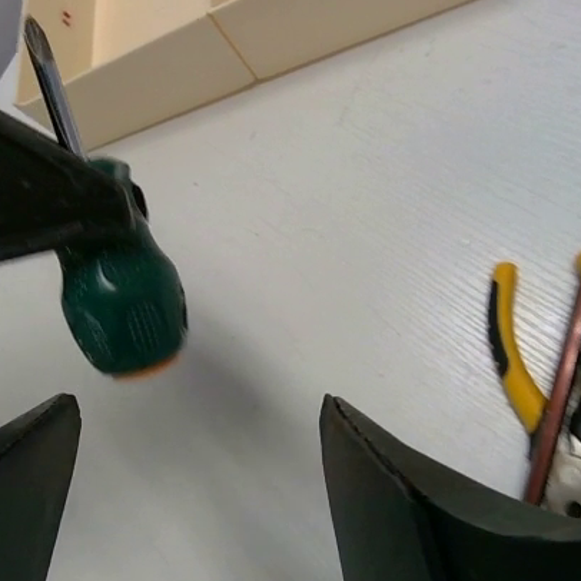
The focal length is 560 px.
If the photo were cut vertically halfway between the yellow pliers at pixel column 573, row 495 and the screwdriver at pixel column 125, row 304, would the yellow pliers at pixel column 573, row 495 be on the right or left piece? Right.
If air were blown at the yellow pliers at pixel column 573, row 495 from the photo's middle outward, which way would the yellow pliers at pixel column 573, row 495 be pushed, left or right? Right.
Relative to the screwdriver at pixel column 125, row 304, is steering to the left a move away from or toward it? Toward.
Suppose the yellow pliers at pixel column 573, row 495 and the screwdriver at pixel column 125, row 304 were shifted, keeping their distances from the camera, so it looked straight through both. Which would be in front, the screwdriver at pixel column 125, row 304 or the yellow pliers at pixel column 573, row 495? The screwdriver.
